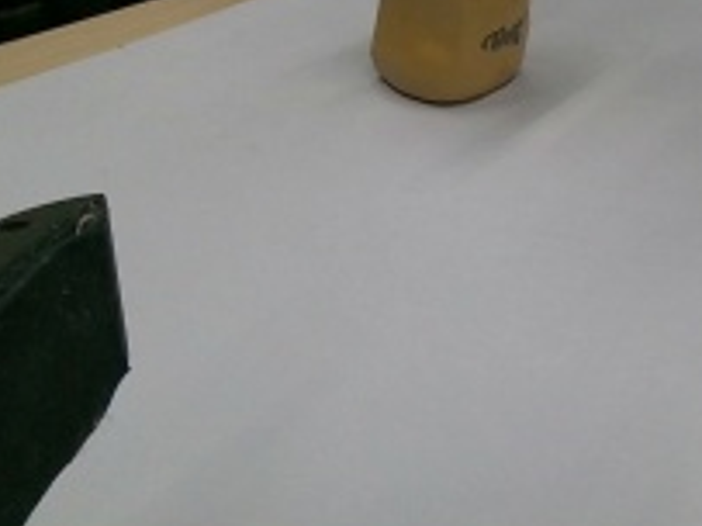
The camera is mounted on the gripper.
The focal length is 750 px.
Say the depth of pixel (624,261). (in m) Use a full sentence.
Relative to the camera, pixel (624,261) sits at a depth of 0.278 m.
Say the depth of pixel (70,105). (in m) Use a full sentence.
Relative to the camera, pixel (70,105) sits at a depth of 0.383 m.
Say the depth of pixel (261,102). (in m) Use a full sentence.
Relative to the camera, pixel (261,102) sits at a depth of 0.384 m.
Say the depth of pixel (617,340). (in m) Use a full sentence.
Relative to the camera, pixel (617,340) sits at a depth of 0.246 m.
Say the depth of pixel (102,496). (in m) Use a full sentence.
Relative to the camera, pixel (102,496) sits at a depth of 0.209 m.
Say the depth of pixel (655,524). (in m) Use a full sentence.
Relative to the camera, pixel (655,524) sits at a depth of 0.194 m.
